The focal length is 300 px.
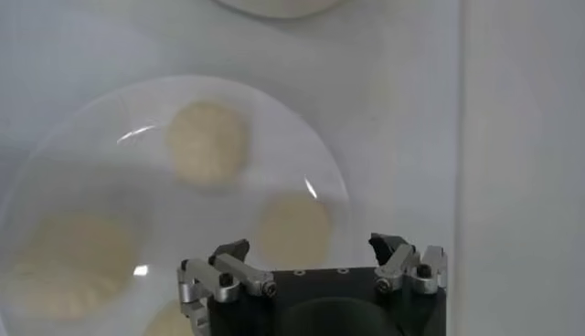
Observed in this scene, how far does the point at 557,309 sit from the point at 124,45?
0.68 m

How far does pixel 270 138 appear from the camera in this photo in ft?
1.10

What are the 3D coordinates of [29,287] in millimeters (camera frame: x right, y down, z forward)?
(-216, 92, 242)

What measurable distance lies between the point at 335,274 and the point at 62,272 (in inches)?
9.32

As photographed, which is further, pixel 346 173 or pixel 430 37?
pixel 430 37

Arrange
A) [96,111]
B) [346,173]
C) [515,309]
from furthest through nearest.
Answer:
[515,309], [346,173], [96,111]

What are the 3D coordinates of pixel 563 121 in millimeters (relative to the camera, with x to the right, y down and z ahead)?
(481, -93, 534)

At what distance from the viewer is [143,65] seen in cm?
30.3

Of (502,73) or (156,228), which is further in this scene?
(502,73)

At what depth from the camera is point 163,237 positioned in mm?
288

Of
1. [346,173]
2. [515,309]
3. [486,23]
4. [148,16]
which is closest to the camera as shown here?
[148,16]

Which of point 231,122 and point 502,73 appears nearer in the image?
point 231,122

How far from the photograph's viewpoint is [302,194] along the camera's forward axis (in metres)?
0.34

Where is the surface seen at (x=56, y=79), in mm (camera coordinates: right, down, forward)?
(-219, -86, 272)

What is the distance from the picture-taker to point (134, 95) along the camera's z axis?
0.915ft

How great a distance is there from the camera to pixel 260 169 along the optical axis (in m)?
0.33

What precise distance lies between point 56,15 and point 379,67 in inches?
14.78

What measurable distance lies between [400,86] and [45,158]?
42.9cm

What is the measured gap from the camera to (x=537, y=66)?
1.691ft

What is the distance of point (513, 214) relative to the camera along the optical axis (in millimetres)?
462

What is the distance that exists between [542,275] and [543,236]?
0.196 feet

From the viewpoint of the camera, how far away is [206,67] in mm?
328

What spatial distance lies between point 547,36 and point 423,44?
261 mm
